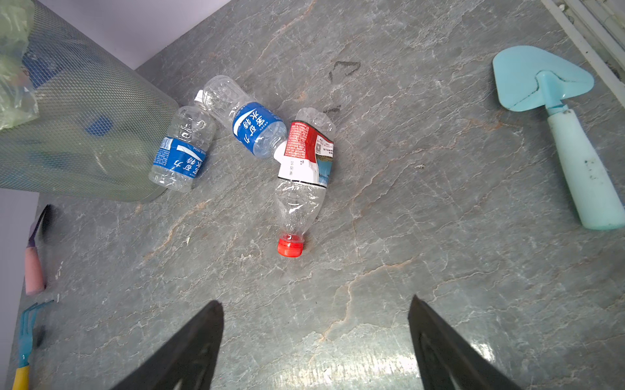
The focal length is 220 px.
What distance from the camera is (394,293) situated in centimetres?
24.3

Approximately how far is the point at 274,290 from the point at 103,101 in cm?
33.4

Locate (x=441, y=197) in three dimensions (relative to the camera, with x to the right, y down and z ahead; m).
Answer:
(0.142, 0.010, 0.248)

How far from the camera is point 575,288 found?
19.4cm

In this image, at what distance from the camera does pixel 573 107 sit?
223 mm

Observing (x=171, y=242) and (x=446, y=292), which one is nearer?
(x=446, y=292)

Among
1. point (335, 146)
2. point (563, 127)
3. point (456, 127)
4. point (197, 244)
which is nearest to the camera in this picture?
point (563, 127)

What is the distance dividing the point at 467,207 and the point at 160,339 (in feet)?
1.540

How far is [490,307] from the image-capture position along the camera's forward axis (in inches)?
8.35

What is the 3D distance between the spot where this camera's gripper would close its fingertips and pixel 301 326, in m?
0.209

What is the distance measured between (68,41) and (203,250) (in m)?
0.303

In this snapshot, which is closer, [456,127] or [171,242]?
[456,127]

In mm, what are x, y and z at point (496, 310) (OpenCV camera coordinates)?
(173, 111, 210)

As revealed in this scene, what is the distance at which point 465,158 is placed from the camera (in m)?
0.247

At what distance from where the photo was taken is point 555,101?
210 millimetres

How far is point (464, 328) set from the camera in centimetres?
21.6

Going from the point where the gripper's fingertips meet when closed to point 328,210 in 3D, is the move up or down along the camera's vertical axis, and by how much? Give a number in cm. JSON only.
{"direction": "up", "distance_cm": 2.2}

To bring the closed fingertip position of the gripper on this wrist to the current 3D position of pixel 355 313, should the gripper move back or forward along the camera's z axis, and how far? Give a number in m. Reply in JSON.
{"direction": "forward", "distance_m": 0.159}

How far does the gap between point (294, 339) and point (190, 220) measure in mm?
250

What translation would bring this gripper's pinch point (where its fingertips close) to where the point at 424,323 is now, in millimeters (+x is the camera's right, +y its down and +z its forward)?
(40, -4, -15)

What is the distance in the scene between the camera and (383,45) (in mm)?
317

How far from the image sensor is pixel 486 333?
0.686 ft

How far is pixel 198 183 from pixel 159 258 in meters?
0.139

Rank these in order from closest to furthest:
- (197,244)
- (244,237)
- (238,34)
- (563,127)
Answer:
(563,127) < (244,237) < (197,244) < (238,34)

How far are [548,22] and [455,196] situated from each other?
0.215m

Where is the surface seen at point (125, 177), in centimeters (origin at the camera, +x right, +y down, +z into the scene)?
(-30.3, -1.5, 34.9)

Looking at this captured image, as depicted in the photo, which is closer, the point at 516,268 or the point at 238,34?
the point at 516,268
